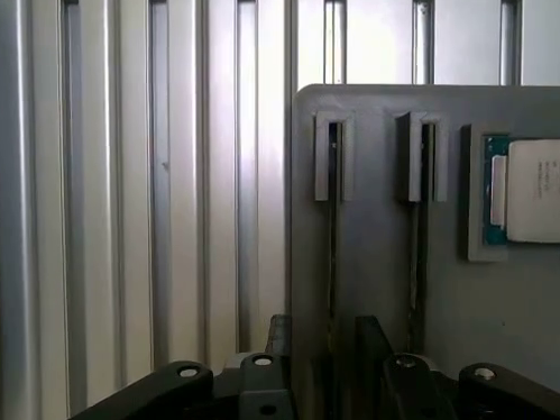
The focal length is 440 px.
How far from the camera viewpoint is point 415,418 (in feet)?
0.272

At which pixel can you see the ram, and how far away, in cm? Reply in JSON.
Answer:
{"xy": [332, 248], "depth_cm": 19.3}

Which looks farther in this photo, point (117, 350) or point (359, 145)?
point (117, 350)

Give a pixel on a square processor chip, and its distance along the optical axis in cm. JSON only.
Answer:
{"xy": [548, 191], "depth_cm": 17.6}

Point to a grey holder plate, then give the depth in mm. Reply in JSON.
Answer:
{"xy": [381, 147], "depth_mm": 189}

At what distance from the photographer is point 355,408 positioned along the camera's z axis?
7.43 inches

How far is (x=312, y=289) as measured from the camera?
0.197 meters

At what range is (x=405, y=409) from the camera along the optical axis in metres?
0.087

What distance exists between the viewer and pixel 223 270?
0.207 m

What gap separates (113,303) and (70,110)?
9.3 centimetres

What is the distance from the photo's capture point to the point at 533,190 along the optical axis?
17.6 centimetres

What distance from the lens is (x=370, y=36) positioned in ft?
0.644

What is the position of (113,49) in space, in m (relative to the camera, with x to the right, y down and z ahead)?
(-0.077, -0.074, 0.202)

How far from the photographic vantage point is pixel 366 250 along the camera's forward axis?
0.634 ft

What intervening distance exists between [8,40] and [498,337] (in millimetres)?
260

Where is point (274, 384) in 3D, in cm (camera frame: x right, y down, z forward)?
(-0.1, 3.9, 9.9)

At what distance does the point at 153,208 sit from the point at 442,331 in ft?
0.468

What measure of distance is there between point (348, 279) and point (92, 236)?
0.120m
